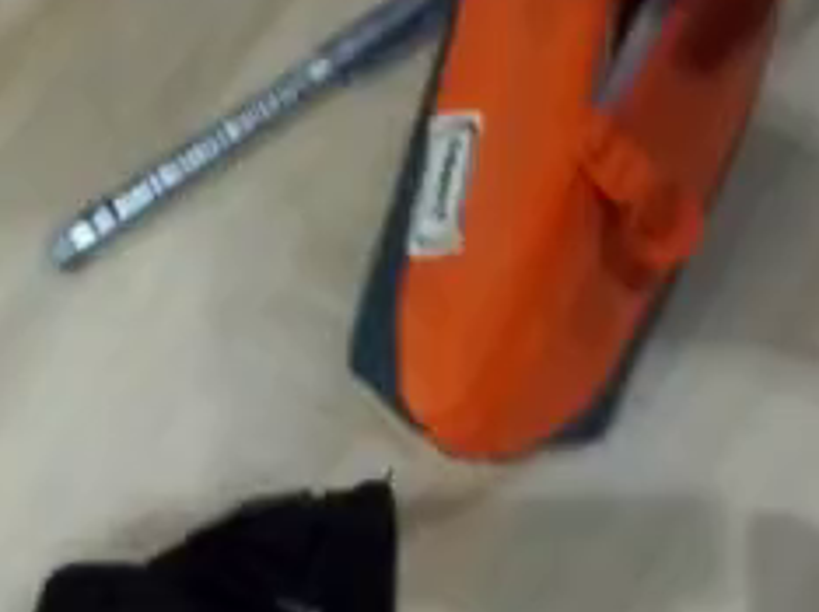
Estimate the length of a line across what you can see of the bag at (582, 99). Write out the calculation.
Physical size ≈ 7.9 cm
Endpoints: (438, 55), (736, 146)
Apparent size = √((736 − 438)² + (146 − 55)²) = 312 px
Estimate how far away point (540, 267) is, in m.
0.28
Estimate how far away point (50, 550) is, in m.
0.36
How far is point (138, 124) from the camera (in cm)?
37.7
